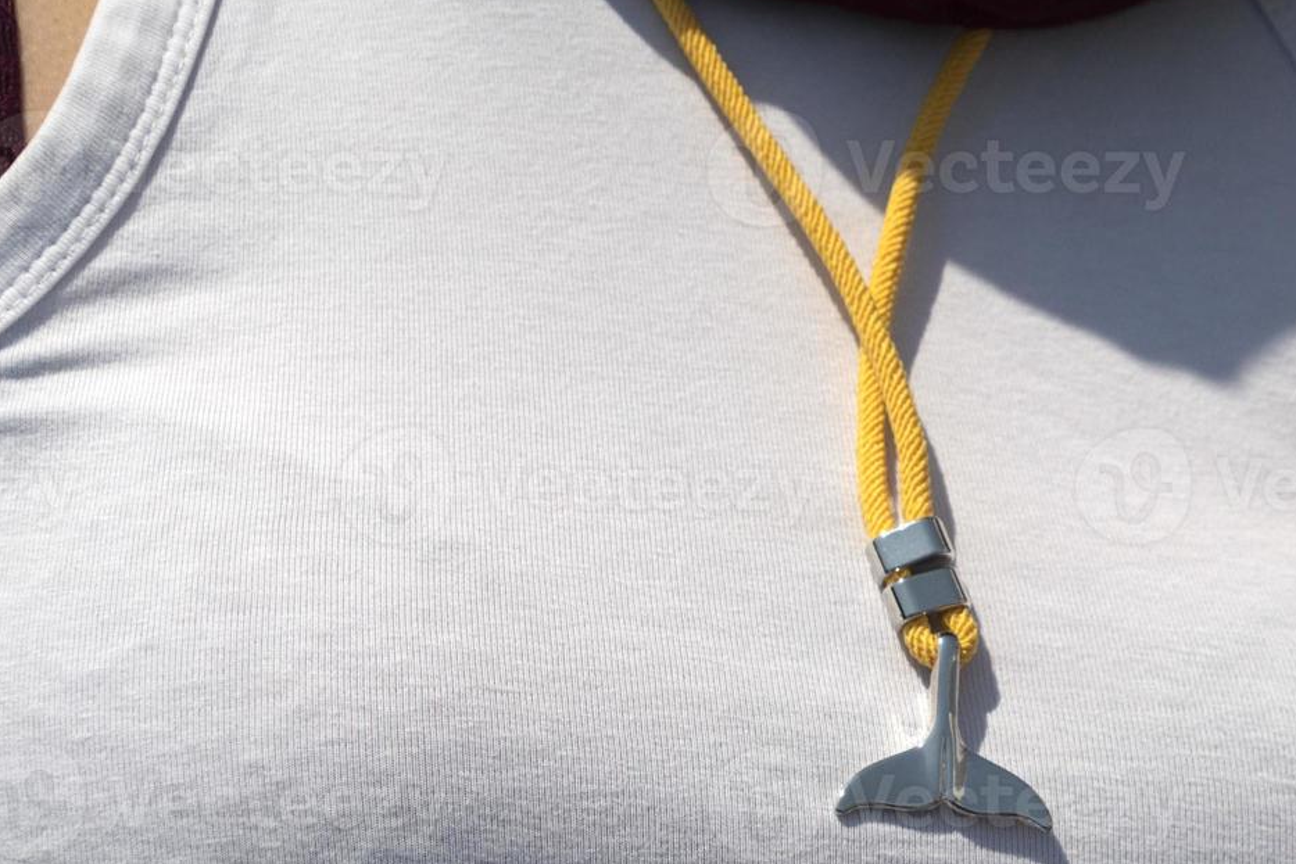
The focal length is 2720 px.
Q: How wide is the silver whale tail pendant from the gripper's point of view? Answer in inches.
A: 1.0
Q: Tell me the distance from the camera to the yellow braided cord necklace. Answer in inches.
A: 15.8
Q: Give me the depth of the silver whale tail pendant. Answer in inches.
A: 14.9
